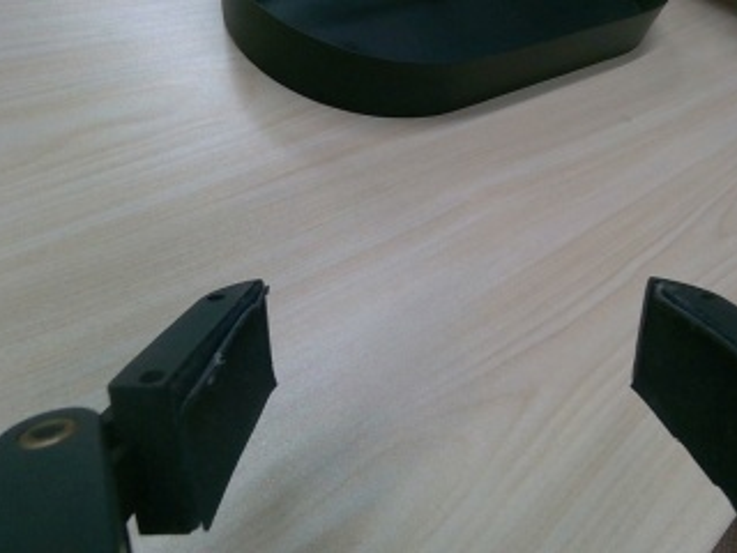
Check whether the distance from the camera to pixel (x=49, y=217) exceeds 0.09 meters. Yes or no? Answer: Yes
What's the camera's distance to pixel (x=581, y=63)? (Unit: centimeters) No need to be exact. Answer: That's 28 centimeters.
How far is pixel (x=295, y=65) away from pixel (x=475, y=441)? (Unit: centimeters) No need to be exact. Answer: Estimated: 17 centimeters.
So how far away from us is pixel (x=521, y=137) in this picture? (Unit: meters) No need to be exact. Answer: Pixel (x=521, y=137) sits about 0.24 meters away.
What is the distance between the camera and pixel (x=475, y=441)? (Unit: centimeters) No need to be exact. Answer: 16 centimeters or so.
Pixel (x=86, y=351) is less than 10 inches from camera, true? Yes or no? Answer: Yes
